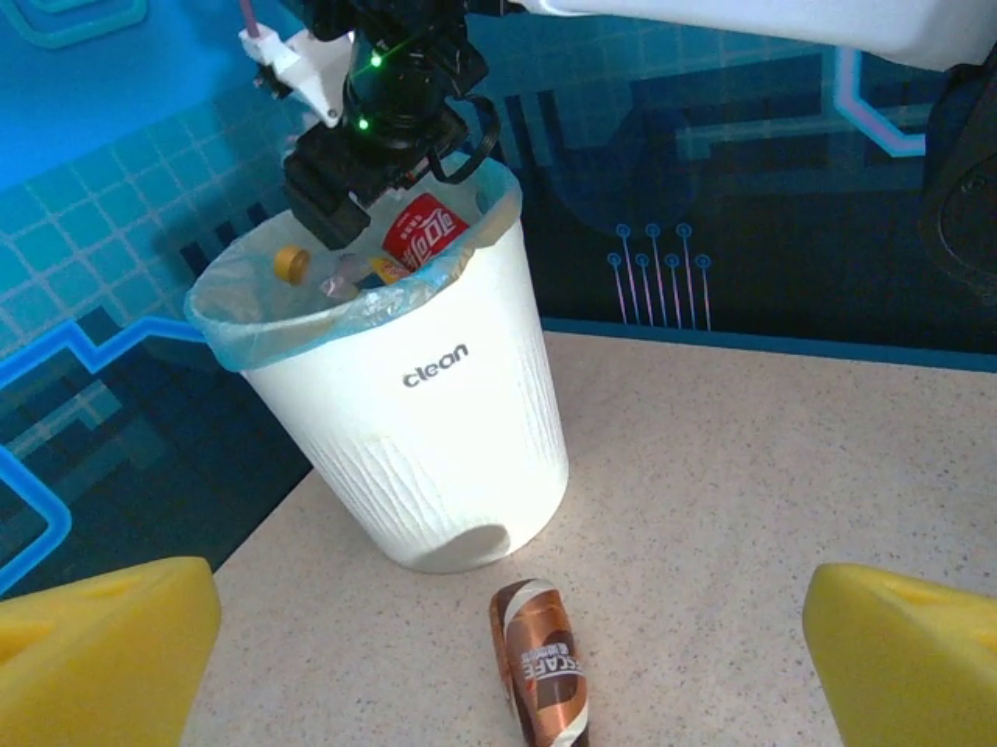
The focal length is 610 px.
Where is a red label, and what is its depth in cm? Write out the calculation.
Location: (427, 224)
Edges: (396, 258), (446, 207)
Size in the image = sqrt((446 - 396)**2 + (258 - 207)**2) = 71 px
Physical size ~ 5.9 cm
Distance = focal length * physical size / size in the image = 610 * 5.9 / 71 = 50.7 cm
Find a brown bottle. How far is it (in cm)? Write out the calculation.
Location: (541, 673)
Edges: (501, 678), (576, 657)
Size in the image = sqrt((576 - 501)**2 + (678 - 657)**2) = 78 px
Physical size ~ 5.4 cm
Distance = focal length * physical size / size in the image = 610 * 5.4 / 78 = 42.2 cm
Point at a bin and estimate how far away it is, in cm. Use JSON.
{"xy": [424, 413], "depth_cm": 42.7}
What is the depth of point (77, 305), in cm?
52.1
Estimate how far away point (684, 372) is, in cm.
68.4
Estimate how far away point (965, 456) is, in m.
0.500
